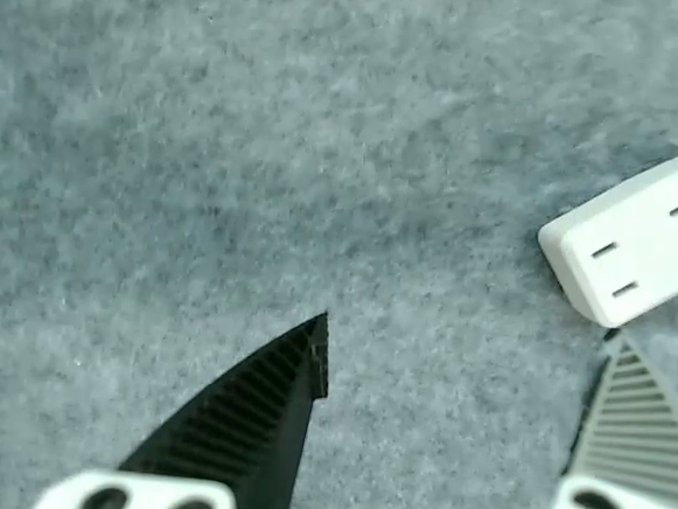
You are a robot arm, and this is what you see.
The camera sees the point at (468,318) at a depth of 6.2 in.
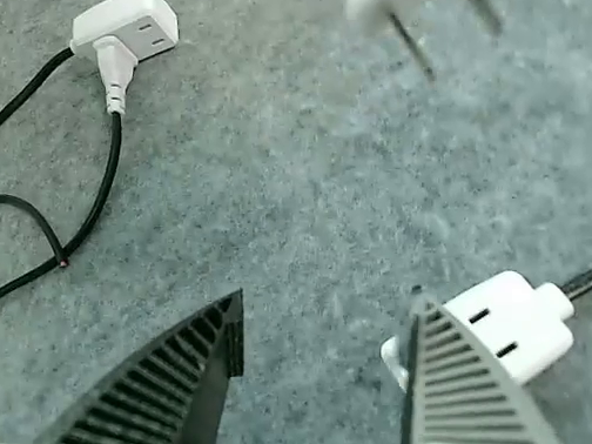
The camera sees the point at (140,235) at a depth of 9.3 in.
